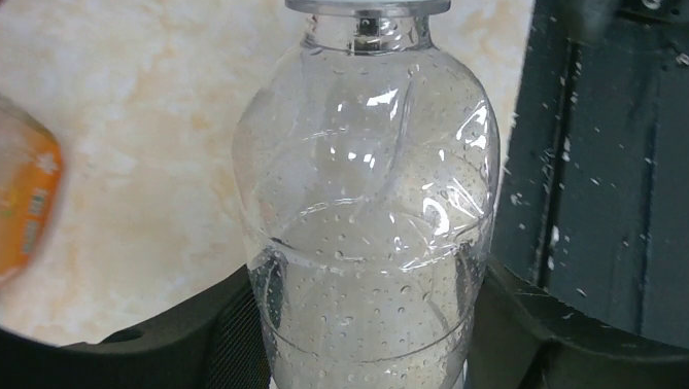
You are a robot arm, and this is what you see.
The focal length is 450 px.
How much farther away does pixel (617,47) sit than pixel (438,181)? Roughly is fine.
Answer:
24 cm
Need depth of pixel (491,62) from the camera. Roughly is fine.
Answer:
32 cm
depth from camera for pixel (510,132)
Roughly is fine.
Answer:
31 cm
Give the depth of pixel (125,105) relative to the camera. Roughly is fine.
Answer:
31 cm
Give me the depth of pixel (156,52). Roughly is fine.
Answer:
32 cm
